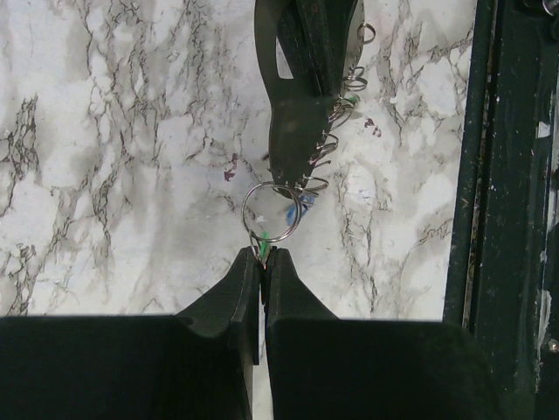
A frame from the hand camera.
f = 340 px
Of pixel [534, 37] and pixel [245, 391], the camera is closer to pixel [245, 391].
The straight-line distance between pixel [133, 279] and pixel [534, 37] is 17.6 in.
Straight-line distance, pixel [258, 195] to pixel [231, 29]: 6.0 in.
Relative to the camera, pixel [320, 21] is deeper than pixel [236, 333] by 2.2 in.
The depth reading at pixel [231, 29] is 12.0 in.
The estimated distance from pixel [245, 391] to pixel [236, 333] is 0.9 in.
